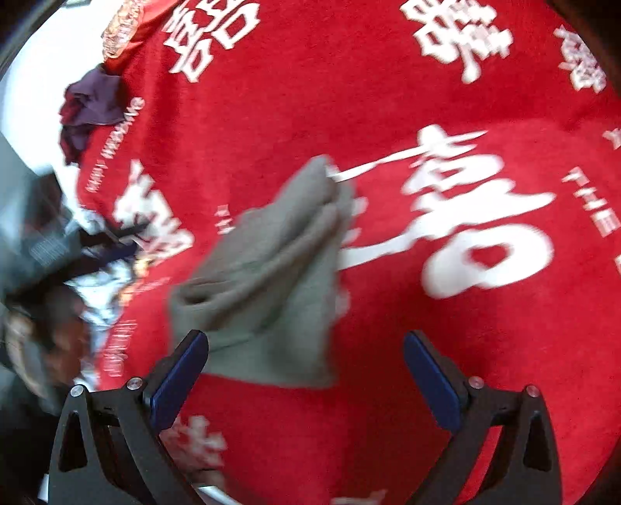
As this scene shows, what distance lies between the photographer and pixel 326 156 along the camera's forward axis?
376 millimetres

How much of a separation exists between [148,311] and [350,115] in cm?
62.9

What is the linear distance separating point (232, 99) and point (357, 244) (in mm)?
351

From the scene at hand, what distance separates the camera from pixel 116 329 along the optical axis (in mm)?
606

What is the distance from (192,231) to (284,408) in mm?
561

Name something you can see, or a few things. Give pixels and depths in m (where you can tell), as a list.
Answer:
- crumpled dark purple garment [91,111]
- red cloth [382,336]: 0.177 m

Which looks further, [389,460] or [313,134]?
[313,134]

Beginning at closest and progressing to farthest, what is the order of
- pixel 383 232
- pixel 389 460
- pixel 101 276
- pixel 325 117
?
1. pixel 389 460
2. pixel 383 232
3. pixel 325 117
4. pixel 101 276

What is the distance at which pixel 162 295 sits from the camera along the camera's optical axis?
52.3cm

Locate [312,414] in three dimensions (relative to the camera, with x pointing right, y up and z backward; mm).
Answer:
(7, -129, -174)

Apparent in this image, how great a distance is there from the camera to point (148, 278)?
2.227ft

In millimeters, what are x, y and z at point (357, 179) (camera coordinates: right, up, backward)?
(82, 130, -348)

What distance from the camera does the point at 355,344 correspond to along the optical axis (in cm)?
18.6

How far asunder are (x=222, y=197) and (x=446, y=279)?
18.56 inches

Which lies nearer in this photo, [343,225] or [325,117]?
[343,225]

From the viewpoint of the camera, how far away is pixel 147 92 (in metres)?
0.368

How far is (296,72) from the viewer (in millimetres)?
292

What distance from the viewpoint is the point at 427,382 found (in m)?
0.081
